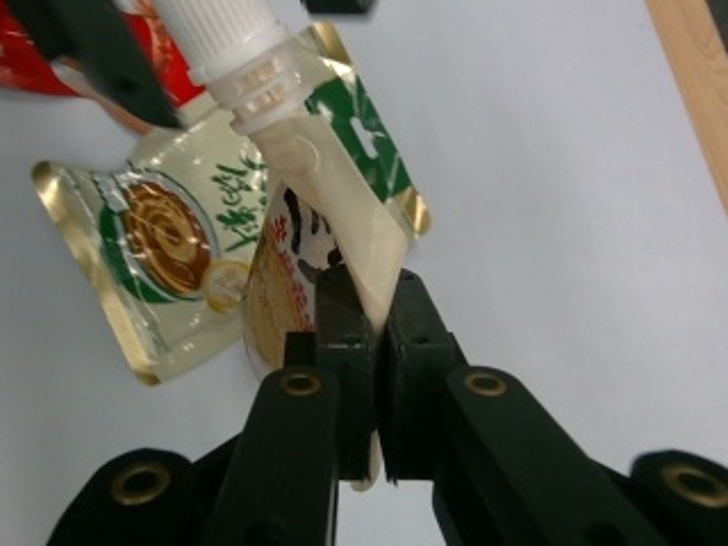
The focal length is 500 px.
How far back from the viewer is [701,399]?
33.4cm

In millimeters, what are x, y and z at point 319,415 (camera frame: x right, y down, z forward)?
(-6, 18, 63)

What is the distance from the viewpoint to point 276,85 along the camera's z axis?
0.281ft

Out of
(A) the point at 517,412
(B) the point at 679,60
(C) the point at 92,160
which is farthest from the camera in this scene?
(B) the point at 679,60

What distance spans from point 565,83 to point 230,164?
24.3cm

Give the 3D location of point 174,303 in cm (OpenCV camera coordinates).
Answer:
(-9.6, 1.6, 24.3)

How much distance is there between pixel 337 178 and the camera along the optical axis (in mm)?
89

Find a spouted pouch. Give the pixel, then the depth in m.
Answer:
(342, 214), 0.089 m

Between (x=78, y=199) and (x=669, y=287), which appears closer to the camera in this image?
(x=78, y=199)

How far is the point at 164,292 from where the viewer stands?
0.241 meters

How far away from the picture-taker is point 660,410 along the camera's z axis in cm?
32.4

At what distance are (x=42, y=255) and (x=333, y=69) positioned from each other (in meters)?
0.182

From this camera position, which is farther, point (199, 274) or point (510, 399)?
point (199, 274)

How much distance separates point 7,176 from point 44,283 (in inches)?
2.41

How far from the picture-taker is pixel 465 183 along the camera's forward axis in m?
0.318

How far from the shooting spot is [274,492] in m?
0.050

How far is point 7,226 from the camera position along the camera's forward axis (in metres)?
0.239

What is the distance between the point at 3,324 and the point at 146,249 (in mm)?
81
